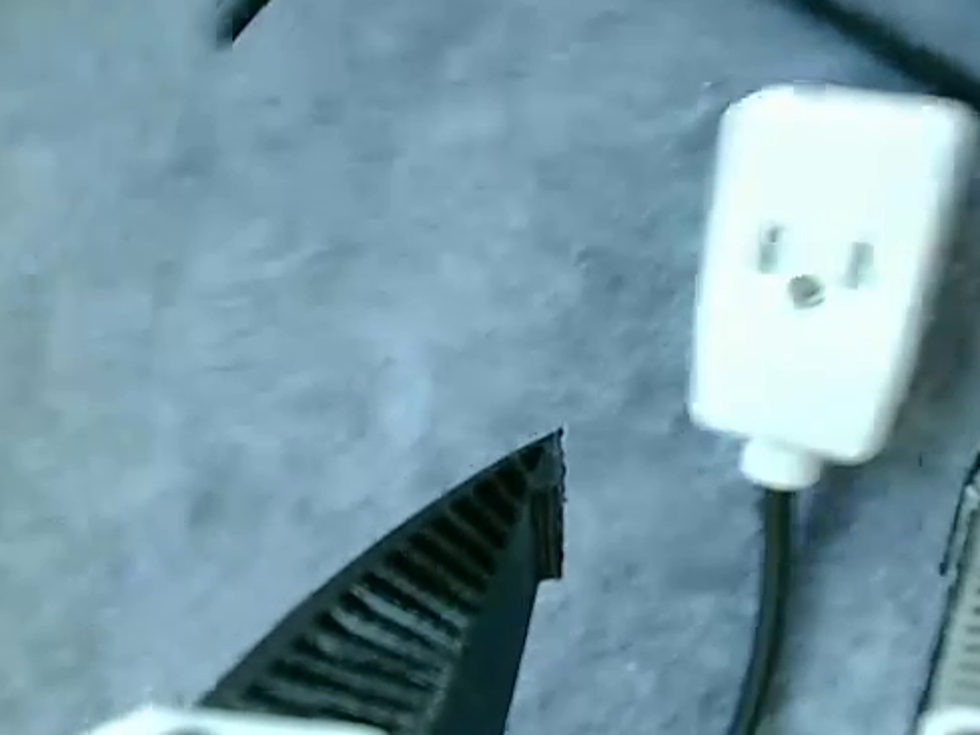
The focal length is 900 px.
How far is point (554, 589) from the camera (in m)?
0.17
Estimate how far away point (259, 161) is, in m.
0.18
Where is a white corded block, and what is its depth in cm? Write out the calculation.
Location: (838, 179)
Endpoints: (702, 272), (929, 303)
Apparent size = sqrt((929 - 702)^2 + (303 - 272)^2) = 229 px
True size ≈ 3.0 cm
Distance = focal length * true size / apparent size = 900 * 3.0 / 229 = 11.8 cm
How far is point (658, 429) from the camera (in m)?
0.16
